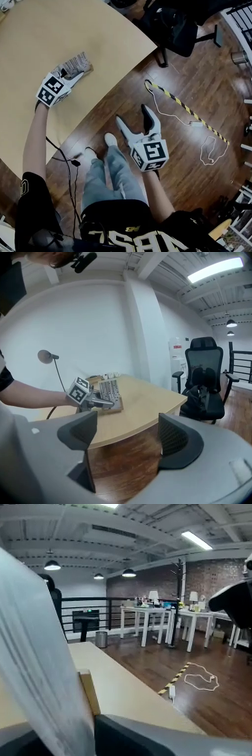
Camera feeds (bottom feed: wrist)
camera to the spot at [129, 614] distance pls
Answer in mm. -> 4056 mm
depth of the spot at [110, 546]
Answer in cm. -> 435.8 cm
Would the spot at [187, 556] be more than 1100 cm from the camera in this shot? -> no
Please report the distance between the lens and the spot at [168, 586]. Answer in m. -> 4.773 m
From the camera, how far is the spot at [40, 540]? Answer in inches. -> 127.1 in
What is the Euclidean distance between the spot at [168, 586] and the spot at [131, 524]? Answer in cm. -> 232.8 cm
